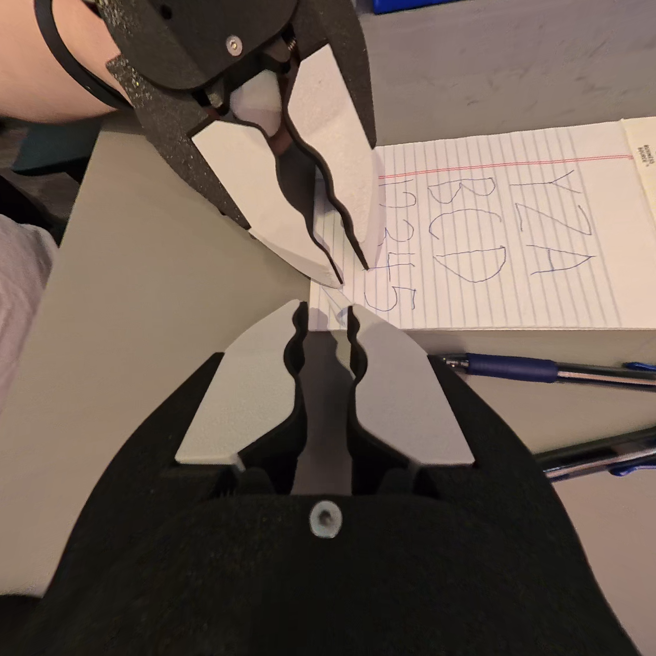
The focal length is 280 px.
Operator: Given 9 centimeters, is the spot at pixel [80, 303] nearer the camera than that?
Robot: No.
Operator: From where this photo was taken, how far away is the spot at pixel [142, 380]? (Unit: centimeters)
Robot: Around 16.8 centimeters.
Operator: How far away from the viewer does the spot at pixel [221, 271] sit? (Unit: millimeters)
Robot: Around 181 millimeters.
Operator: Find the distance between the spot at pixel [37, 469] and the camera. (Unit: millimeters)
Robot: Roughly 162 millimeters.
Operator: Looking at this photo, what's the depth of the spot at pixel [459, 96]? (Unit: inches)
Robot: Approximately 7.5 inches.
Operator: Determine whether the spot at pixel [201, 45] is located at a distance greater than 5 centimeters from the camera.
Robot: Yes.
